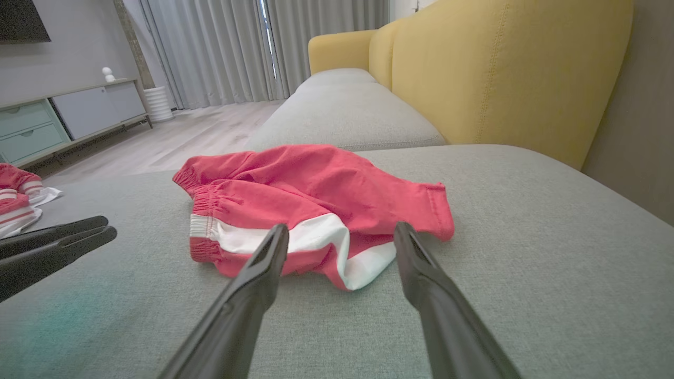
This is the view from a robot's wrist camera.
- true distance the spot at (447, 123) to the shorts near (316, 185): 60.3 centimetres
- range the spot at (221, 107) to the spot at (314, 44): 167.0 centimetres
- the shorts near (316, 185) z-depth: 24.9 centimetres
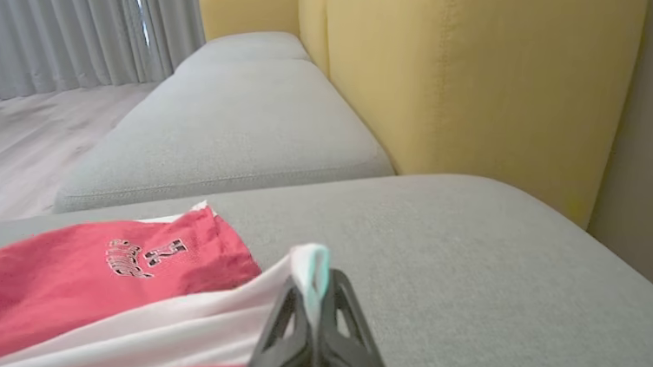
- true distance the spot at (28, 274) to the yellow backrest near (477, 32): 56.7 centimetres
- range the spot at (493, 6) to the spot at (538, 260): 36.4 centimetres
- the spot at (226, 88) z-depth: 113.2 centimetres
